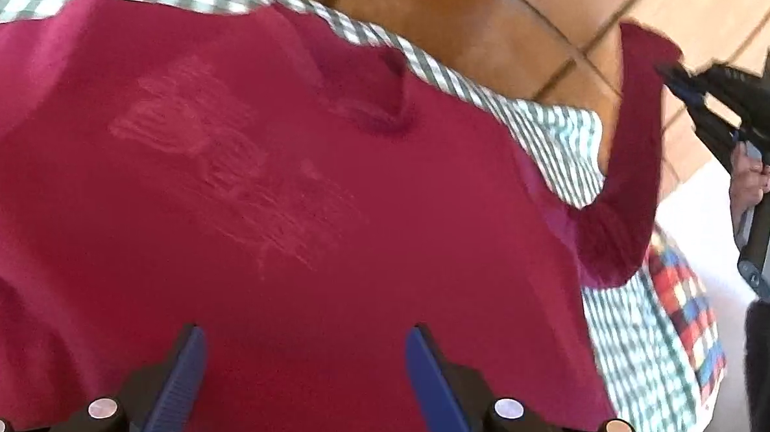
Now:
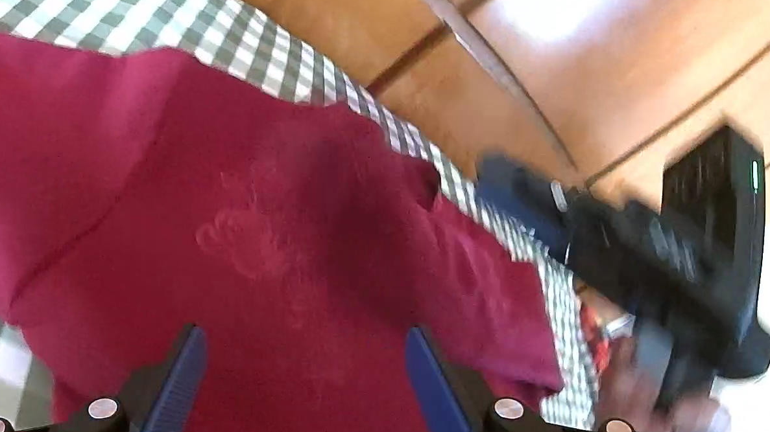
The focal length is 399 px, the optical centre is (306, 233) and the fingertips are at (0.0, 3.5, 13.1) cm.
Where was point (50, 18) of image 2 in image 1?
out of view
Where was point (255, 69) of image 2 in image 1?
out of view
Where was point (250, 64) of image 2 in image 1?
out of view
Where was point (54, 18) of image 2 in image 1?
out of view
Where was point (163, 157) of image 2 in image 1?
[83, 73]
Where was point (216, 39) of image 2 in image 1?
out of view
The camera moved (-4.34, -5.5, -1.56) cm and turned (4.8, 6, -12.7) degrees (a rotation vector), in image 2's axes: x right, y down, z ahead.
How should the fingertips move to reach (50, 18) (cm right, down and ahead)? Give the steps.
Same point in image 1: out of view, so can't triangulate
Estimated depth ~ 18.8 cm
Right of the camera ~ -16.4 cm
Down from the camera ~ -13.8 cm
Offset = (right, down, depth) - fingertips = (-16.4, -13.8, 18.8) - (0.0, 3.5, 13.1) = (-16.4, -17.3, 5.7) cm
Would the fingertips close on that exact spot? no
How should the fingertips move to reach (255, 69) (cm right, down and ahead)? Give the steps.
Same point in image 1: out of view, so can't triangulate
Estimated depth ~ 28.3 cm
Right of the camera ~ -3.8 cm
Down from the camera ~ -12.5 cm
Offset = (right, down, depth) - fingertips = (-3.8, -12.5, 28.3) - (0.0, 3.5, 13.1) = (-3.8, -16.0, 15.2) cm
Would the fingertips close on that exact spot? no
